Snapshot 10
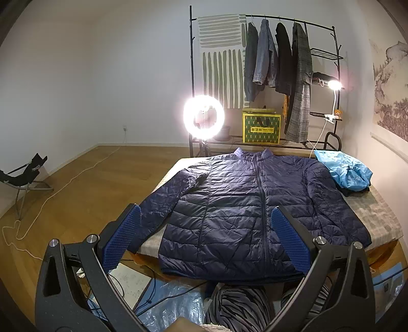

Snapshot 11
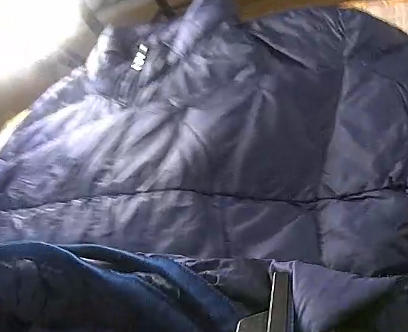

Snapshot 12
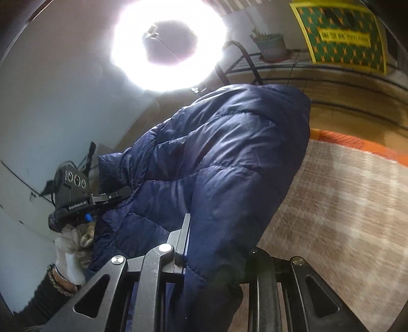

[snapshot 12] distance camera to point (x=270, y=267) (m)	0.06
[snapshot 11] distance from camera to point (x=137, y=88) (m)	0.39
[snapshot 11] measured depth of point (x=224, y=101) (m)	0.30
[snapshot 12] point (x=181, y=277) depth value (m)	0.06
